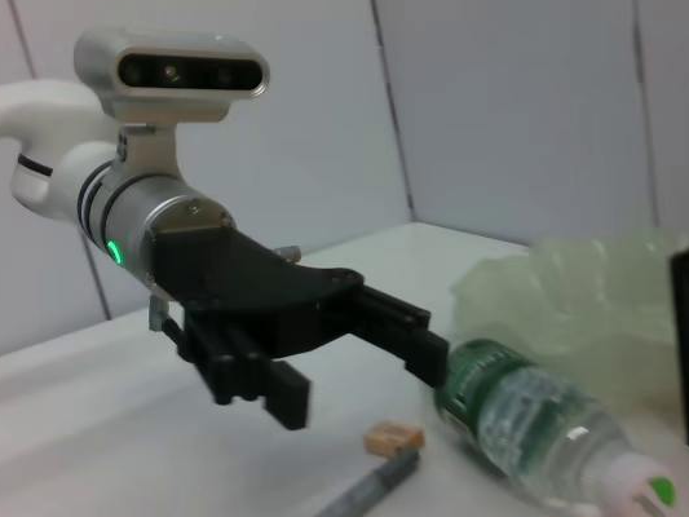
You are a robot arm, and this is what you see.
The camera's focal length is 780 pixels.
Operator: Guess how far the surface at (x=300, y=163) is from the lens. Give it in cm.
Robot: Maybe 96.6cm.
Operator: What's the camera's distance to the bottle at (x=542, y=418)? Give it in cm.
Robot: That's 39.0cm.
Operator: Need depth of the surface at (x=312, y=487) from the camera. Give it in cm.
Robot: About 46.8cm.
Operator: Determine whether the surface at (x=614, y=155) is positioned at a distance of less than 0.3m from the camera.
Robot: No.
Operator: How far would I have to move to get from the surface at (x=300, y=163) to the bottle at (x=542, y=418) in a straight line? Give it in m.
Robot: Around 0.628m.
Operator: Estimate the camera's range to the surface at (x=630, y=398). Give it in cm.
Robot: Roughly 49.1cm.
